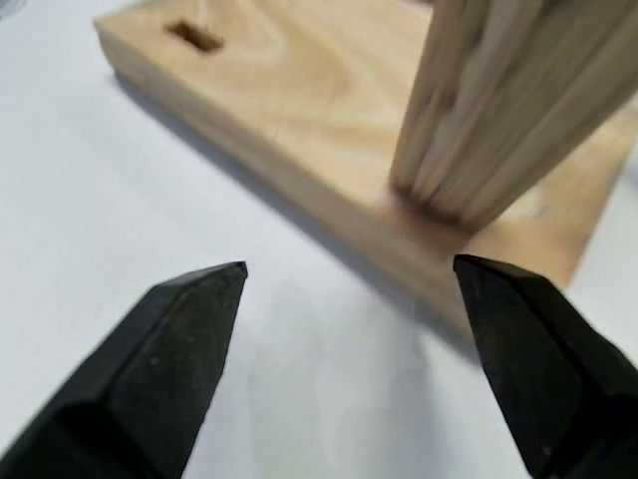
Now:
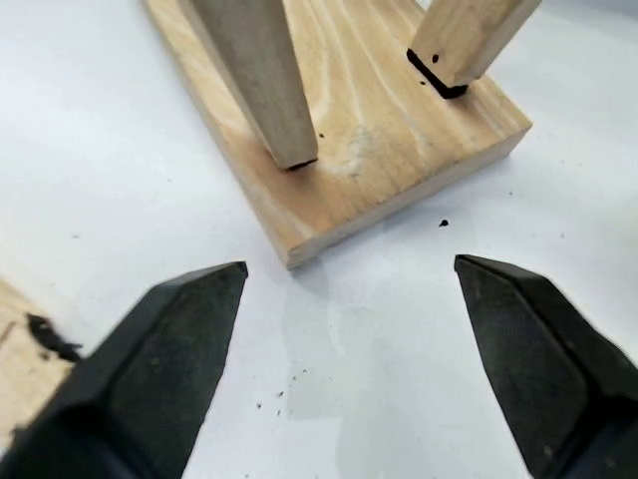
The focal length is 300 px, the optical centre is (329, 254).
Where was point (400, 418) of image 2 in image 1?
out of view
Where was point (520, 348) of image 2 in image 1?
on the gripper
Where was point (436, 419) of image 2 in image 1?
out of view
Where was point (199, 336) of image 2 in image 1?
on the gripper
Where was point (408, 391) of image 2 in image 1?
out of view
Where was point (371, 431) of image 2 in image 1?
out of view
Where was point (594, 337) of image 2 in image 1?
on the gripper
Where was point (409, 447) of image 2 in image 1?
out of view
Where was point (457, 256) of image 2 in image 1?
on the gripper
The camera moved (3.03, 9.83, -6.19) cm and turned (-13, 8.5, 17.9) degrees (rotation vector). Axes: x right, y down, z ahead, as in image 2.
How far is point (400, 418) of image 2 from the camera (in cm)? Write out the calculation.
In image 1: out of view, so can't triangulate
Estimated depth ~ 11.8 cm
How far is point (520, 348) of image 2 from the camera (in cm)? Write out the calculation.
In image 1: it moves with the camera, so can't triangulate
Estimated depth ~ 6.5 cm
